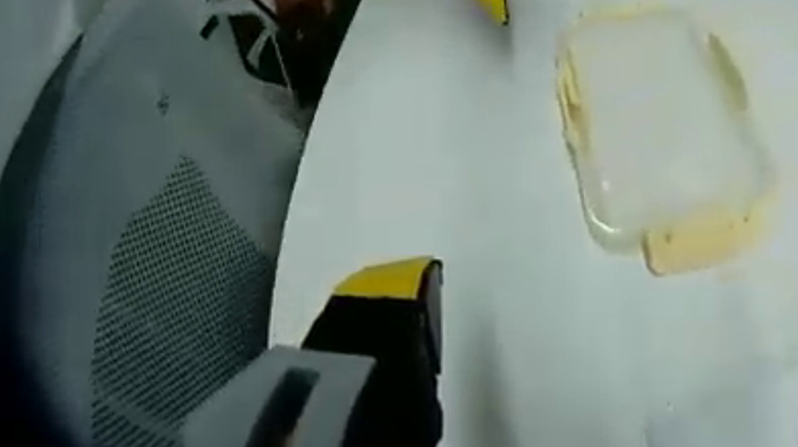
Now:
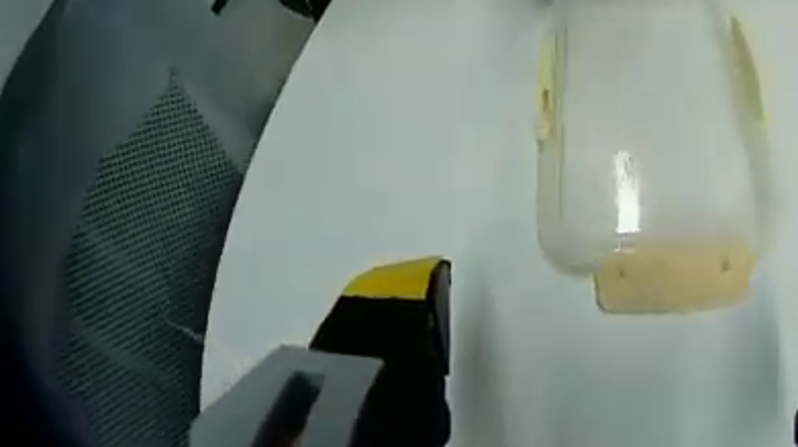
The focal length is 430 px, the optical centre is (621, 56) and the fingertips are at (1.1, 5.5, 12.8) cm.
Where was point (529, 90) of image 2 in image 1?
[548, 109]
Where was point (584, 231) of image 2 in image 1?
[624, 214]
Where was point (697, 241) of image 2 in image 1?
[716, 207]
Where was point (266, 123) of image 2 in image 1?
[296, 174]
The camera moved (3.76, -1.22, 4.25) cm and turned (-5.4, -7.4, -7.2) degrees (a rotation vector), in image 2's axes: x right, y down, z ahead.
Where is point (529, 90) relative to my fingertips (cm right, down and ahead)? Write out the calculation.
Same point in image 1: (548, 109)
Lens distortion: small
Without the rotation = (548, 109) rotated by (5.4, 7.4, 7.2) degrees = (601, 62)
Parallax in x = 601 − 529 = 72 px
Pixels from centre = 601 − 621 = -20 px
Depth = (focal length × move right − pixels from centre × move ahead) ÷ parallax = (430 × 3.76 − (-20) × 4.25) ÷ 72 = (1616.8 − (-85)) ÷ 72 = 1701.8 ÷ 72 = 23.6 cm
Right of the camera = (x − centre x) × depth ÷ focal length = (529 − 621) × 23.6 ÷ 430 = -5.0 cm
Down from the camera = (y − centre y) × depth ÷ focal length = (90 − 56) × 23.6 ÷ 430 = 1.9 cm
From the fingertips = (right, down, depth) − fingertips = (-5.0, 1.9, 23.6) − (1.1, 5.5, 12.8) = (-6.1, -3.6, 10.8) cm
Would the fingertips close on that exact spot? no
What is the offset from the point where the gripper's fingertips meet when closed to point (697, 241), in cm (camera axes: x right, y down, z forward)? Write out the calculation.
Same point in image 1: (716, 207)
Lens distortion: small
Without the rotation = (716, 207) rotated by (5.4, 7.4, 7.2) degrees = (755, 181)
Parallax in y = 181 − 241 = -60 px
Pixels from centre = 181 − 56 = 125 px
Depth = (focal length × move down − pixels from centre × move ahead) ÷ parallax = (430 × (-1.22) − 125 × 4.25) ÷ (-60) = (-524.6 − 531.25) ÷ (-60) = -1055.85 ÷ (-60) = 17.6 cm
Right of the camera ≈ 3.4 cm
Down from the camera ≈ 8.3 cm
From the fingertips = (right, down, depth) − fingertips = (3.4, 8.3, 17.6) − (1.1, 5.5, 12.8) = (2.3, 2.8, 4.8) cm
Would the fingertips close on that exact spot? no
